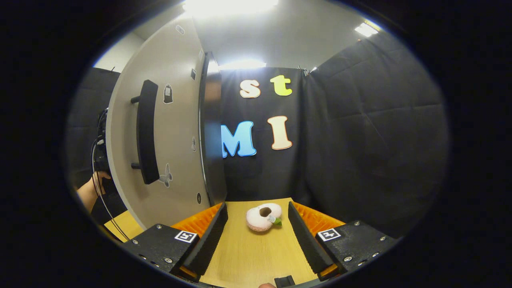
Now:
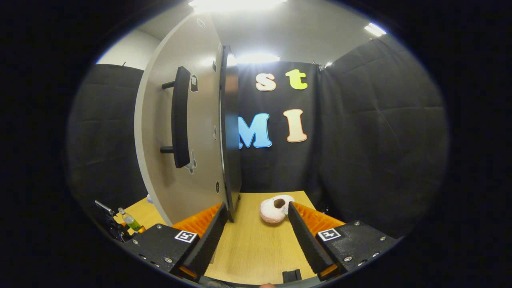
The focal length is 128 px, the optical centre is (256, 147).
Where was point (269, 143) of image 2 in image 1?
[253, 151]
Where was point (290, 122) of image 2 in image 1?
[274, 129]
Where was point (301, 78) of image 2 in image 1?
[286, 84]
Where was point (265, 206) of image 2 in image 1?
[251, 215]
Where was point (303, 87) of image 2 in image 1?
[287, 93]
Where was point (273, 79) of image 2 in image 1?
[257, 86]
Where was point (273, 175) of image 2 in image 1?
[259, 182]
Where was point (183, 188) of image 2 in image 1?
[161, 201]
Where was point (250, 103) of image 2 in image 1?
[234, 110]
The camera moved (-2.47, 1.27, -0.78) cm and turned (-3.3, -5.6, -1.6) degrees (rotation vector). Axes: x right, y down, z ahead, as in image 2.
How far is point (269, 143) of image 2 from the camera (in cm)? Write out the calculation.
In image 1: (253, 151)
Lens distortion: small
Without the rotation = (253, 151) rotated by (3.3, 5.6, 1.6) degrees = (266, 144)
Shift in x = 266 - 269 = -3 px, too small to triangulate
Depth ≈ 99.0 cm
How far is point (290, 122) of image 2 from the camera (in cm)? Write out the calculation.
In image 1: (274, 129)
Lens distortion: small
Without the rotation = (274, 129) rotated by (3.3, 5.6, 1.6) degrees = (288, 122)
Shift in x = 288 - 290 = -2 px, too small to triangulate
Depth ≈ 98.8 cm
